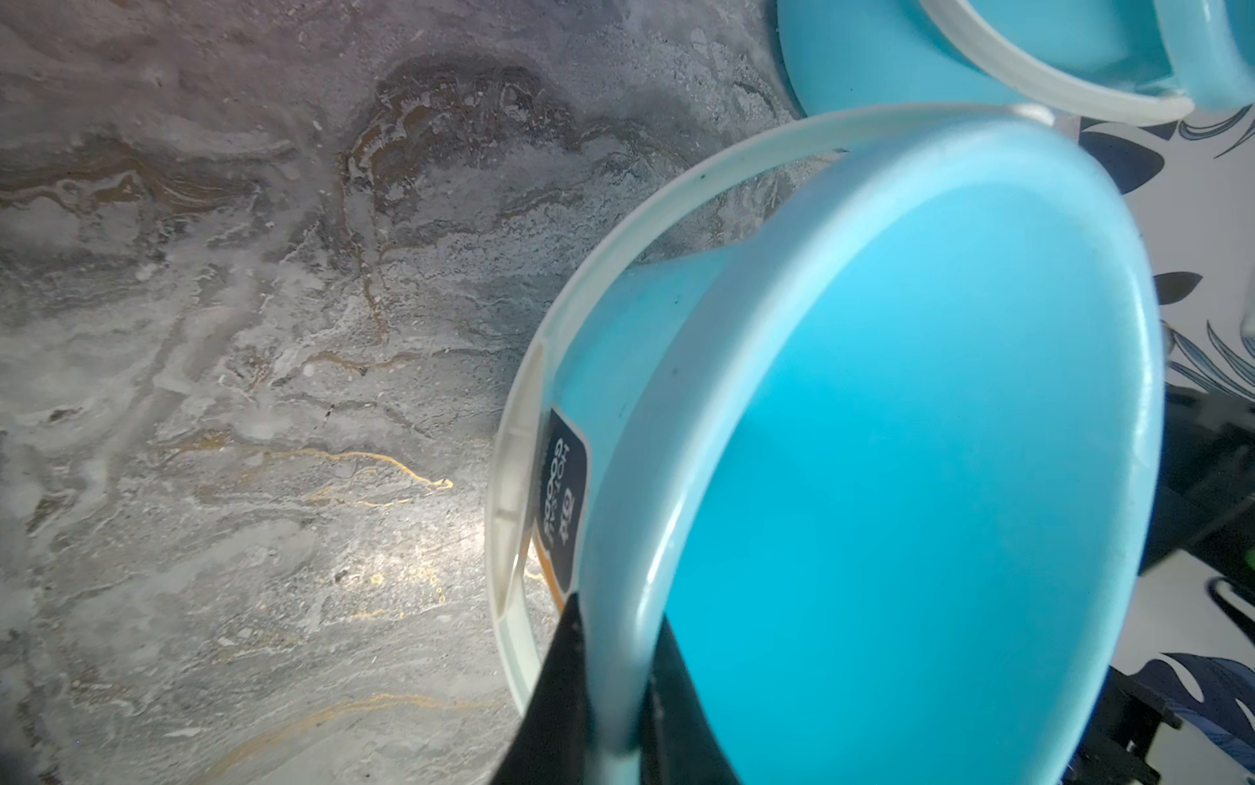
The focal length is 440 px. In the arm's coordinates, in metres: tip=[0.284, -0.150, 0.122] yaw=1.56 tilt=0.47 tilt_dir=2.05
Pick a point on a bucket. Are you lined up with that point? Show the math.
Bucket: at (1126, 61)
Going straight down, the gripper lands at: (504, 414)
Gap right in the picture ≈ 0.235 m
Gap up in the picture ≈ 0.143 m
Picture right, in the arm's axes = (cos(yaw), sin(yaw)) = (cos(1.56), sin(1.56)) = (0.011, 1.000)
Picture up, in the arm's axes = (-sin(yaw), cos(yaw)) = (-1.000, 0.011)
Move = gap right × picture right + gap up × picture up = 0.235 × (0.011, 1.000) + 0.143 × (-1.000, 0.011) = (-0.140, 0.237) m
New position = tip + move = (0.284, -0.150) + (-0.140, 0.237) = (0.144, 0.087) m
Length of the move = √((-0.140)² + 0.237²) = 0.275 m
Lined up (within 0.02 m)? 0.275 ≥ 0.02, so no
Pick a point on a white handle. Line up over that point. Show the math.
White handle: at (1000, 58)
Going straight down, the gripper lands at: (504, 414)
Gap right in the picture ≈ 0.203 m
Gap up in the picture ≈ 0.148 m
Picture right, in the arm's axes = (cos(yaw), sin(yaw)) = (cos(1.56), sin(1.56)) = (0.011, 1.000)
Picture up, in the arm's axes = (-sin(yaw), cos(yaw)) = (-1.000, 0.011)
Move = gap right × picture right + gap up × picture up = 0.203 × (0.011, 1.000) + 0.148 × (-1.000, 0.011) = (-0.146, 0.205) m
New position = tip + move = (0.284, -0.150) + (-0.146, 0.205) = (0.138, 0.055) m
Length of the move = √((-0.146)² + 0.205²) = 0.252 m
Lined up already (within 0.02 m)? 0.252 ≥ 0.02, so no
